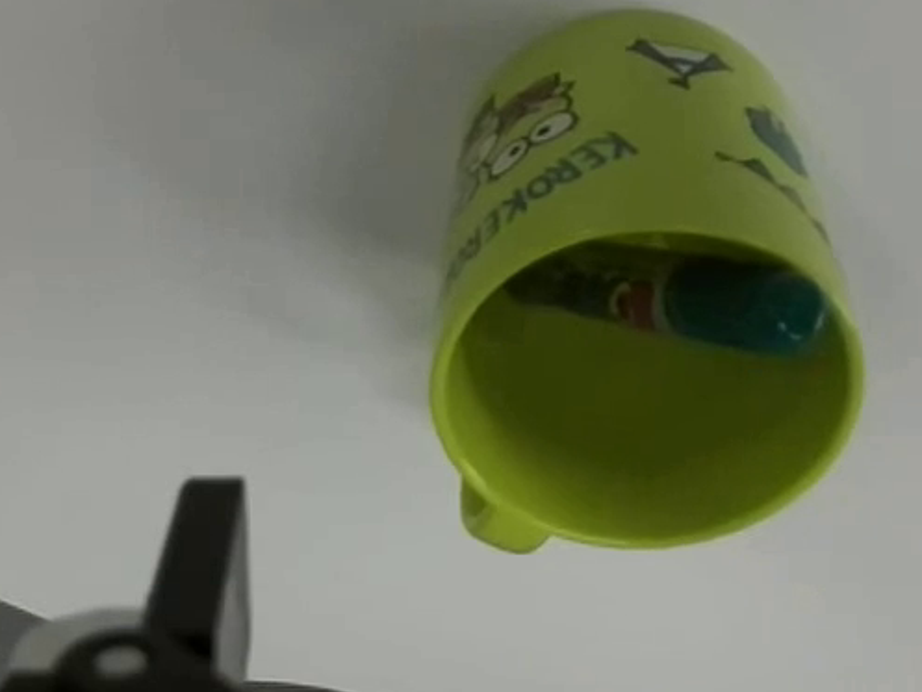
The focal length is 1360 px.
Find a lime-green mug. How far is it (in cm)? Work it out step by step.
Pixel: (633, 438)
Edges: (554, 31), (689, 540)
Size in pixels = sqrt((689 - 554)^2 + (540 - 31)^2) = 527 px
Real size ≈ 12.0 cm
Depth = focal length * real size / size in pixels = 1360 * 12.0 / 527 = 31.0 cm
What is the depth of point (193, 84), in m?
0.34
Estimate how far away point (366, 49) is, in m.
0.33
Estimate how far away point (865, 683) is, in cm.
45.8
